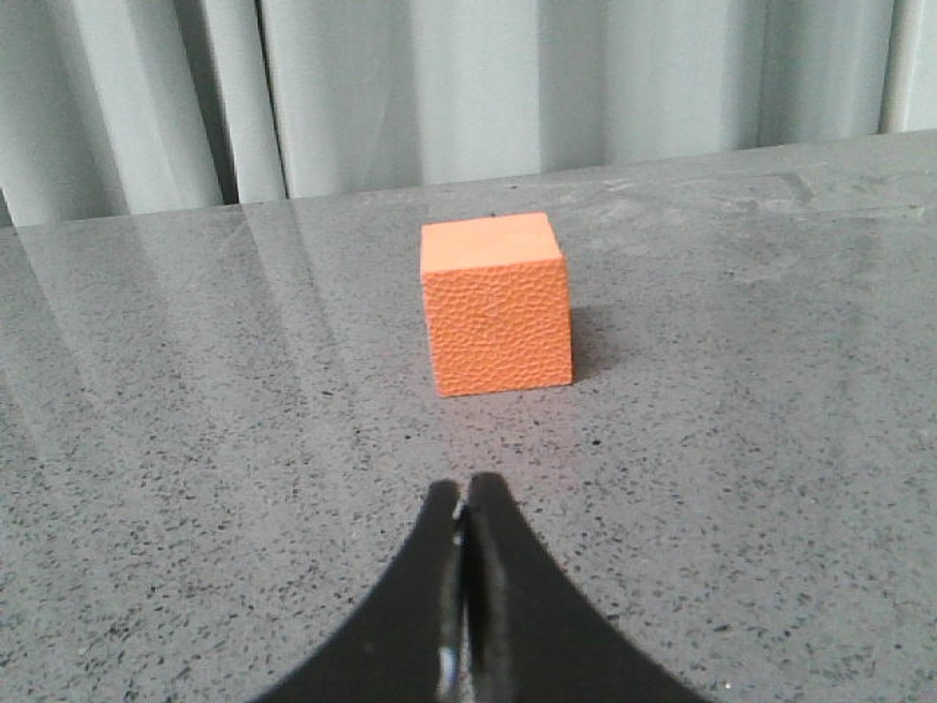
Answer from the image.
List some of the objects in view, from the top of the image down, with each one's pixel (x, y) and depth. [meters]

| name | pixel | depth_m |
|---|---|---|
| white curtain | [109, 107] | 0.625 |
| orange block | [497, 299] | 0.293 |

